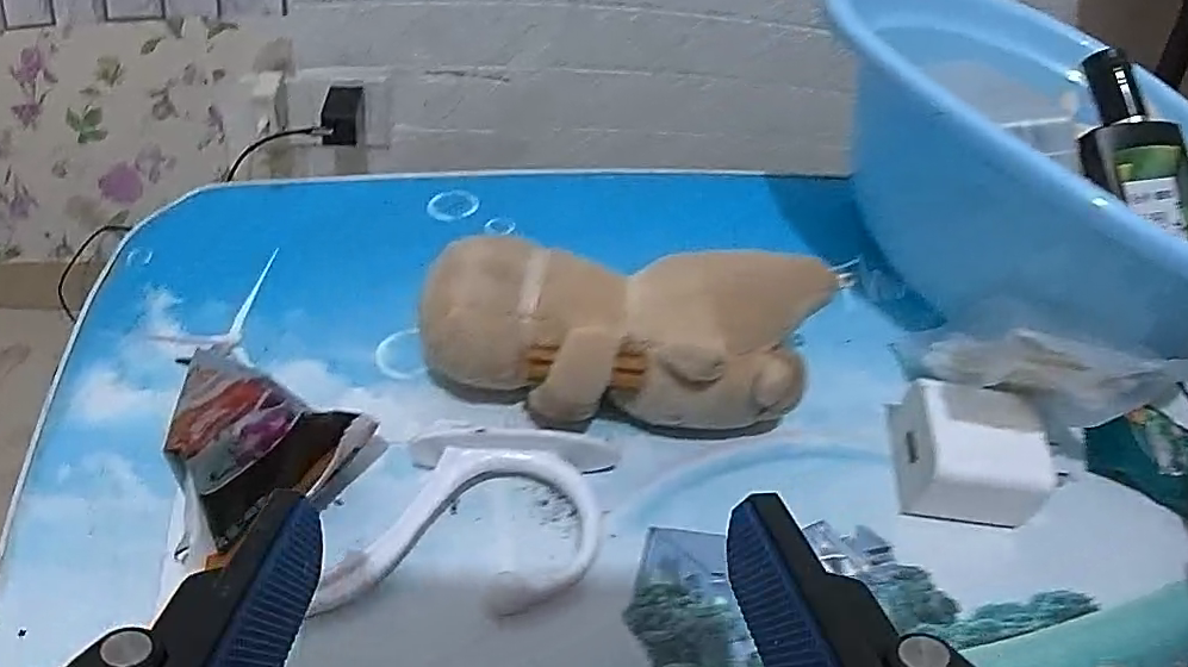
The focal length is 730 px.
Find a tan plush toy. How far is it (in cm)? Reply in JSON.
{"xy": [684, 344], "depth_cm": 18.2}
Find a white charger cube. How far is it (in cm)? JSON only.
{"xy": [969, 452], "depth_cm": 17.5}
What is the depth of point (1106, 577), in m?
0.17
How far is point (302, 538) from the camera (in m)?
0.10
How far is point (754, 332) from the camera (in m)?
0.19
